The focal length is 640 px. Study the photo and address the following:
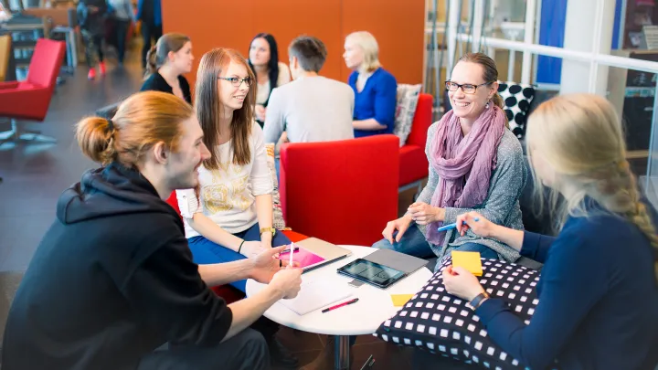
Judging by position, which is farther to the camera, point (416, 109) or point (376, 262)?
point (416, 109)

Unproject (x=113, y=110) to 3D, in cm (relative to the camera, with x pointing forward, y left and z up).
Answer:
(222, 75, 26)

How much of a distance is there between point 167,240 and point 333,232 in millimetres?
1786

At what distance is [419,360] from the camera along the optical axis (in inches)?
78.8

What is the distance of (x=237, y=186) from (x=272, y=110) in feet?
4.17

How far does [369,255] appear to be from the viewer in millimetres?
2498

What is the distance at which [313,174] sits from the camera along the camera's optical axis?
10.4ft

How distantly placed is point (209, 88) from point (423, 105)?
2443 mm

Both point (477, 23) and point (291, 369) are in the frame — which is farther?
point (477, 23)

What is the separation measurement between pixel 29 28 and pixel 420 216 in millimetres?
10609

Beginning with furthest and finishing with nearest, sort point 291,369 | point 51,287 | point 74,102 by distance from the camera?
point 74,102, point 291,369, point 51,287

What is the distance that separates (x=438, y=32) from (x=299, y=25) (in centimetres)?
163

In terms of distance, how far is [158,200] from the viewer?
5.56 ft

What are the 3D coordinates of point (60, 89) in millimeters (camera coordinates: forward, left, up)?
(10133, 4278, 1516)

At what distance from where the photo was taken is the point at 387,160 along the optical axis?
3340 millimetres

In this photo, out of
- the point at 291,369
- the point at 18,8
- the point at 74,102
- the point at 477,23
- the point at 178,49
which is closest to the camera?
the point at 291,369

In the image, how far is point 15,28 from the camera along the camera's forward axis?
1103 centimetres

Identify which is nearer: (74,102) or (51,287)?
(51,287)

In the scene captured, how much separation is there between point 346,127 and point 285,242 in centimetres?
141

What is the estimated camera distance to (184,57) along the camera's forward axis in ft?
14.7

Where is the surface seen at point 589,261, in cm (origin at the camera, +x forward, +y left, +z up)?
(149, -61, -18)

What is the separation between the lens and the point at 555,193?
1.75 meters

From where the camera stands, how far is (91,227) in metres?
1.61
